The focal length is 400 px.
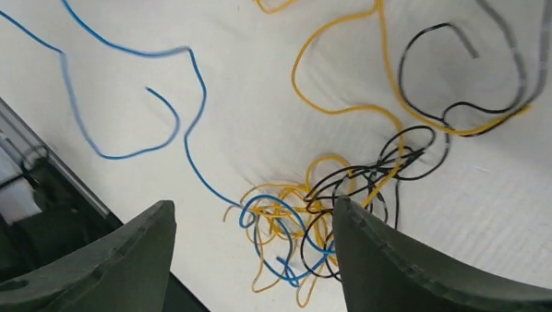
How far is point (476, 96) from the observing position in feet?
0.604

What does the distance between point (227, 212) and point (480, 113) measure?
0.594 ft

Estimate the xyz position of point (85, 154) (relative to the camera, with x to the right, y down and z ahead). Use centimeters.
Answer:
(-19.3, -0.1, 39.4)

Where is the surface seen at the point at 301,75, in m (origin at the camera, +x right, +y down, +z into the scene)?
(0.014, -0.047, 0.232)

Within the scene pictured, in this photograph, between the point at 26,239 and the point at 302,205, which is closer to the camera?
the point at 302,205

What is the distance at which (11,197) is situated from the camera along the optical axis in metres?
0.488

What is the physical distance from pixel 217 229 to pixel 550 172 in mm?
216

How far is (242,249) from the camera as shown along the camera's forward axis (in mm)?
296

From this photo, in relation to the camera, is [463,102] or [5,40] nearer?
[463,102]

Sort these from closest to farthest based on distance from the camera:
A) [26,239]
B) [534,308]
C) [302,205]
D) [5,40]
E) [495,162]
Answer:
[534,308]
[495,162]
[302,205]
[26,239]
[5,40]

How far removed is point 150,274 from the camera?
11.3cm

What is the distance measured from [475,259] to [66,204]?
0.396 m

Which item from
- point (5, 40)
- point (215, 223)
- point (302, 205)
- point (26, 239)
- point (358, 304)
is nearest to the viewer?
point (358, 304)

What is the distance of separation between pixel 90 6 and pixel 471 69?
11.72 inches

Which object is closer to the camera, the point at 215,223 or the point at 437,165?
the point at 437,165

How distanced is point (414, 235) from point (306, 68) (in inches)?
4.32

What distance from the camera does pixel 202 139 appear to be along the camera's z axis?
29.1 cm

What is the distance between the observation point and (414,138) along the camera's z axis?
20.5cm

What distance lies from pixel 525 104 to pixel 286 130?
12.4 centimetres

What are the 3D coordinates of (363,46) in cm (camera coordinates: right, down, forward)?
(4.5, -5.6, 20.7)

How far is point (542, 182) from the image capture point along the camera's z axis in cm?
17.8

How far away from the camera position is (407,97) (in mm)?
202

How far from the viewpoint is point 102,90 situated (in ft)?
1.146
